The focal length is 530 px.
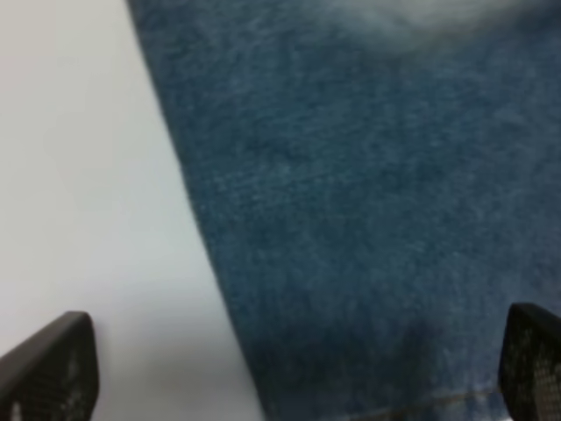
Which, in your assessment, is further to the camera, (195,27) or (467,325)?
(467,325)

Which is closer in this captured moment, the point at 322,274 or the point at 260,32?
the point at 260,32

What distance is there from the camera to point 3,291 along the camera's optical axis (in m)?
0.13

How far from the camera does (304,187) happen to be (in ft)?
0.45

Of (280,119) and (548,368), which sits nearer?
(548,368)

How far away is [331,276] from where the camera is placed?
0.483 feet

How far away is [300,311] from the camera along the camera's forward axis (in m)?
0.15

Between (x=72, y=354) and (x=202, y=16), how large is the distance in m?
0.07

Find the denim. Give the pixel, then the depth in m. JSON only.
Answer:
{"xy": [368, 219], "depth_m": 0.145}

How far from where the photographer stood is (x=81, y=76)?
11.9 cm

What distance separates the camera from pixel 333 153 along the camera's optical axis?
136 mm

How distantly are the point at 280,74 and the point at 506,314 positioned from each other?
0.10 m

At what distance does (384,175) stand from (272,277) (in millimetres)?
40

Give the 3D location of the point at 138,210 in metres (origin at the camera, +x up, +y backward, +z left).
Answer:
(0.000, -0.132, 0.036)

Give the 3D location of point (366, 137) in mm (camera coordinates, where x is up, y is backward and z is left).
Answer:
(19, -137, -22)

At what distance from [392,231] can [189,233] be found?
0.06 metres

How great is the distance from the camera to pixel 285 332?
14.9 centimetres

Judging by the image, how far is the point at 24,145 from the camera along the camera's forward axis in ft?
0.40
